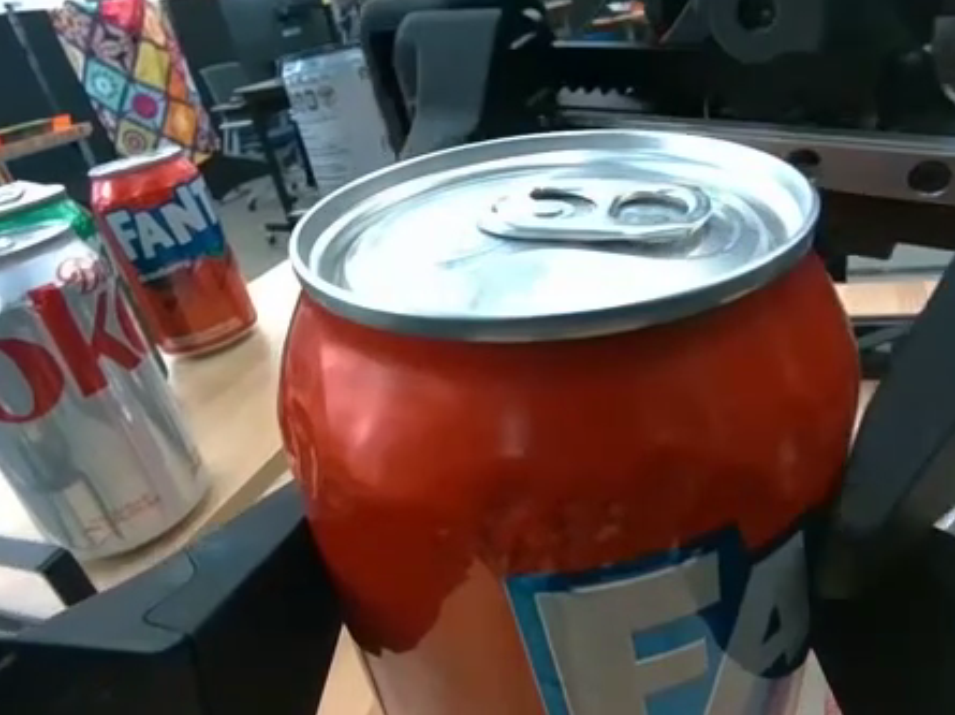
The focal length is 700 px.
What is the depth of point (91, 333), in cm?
24.2
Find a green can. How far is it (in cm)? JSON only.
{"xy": [28, 205], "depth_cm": 33.8}
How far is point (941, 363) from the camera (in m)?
0.072
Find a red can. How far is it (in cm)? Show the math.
Pixel: (151, 198)
Edges: (135, 157), (207, 350)
Span in the image = √((207 − 135)² + (350 − 157)²) = 206 px
Actual span ≈ 12.0 cm
Depth = focal length × actual span / span in the image = 700 × 12.0 / 206 = 40.8 cm
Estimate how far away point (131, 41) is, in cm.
507.9
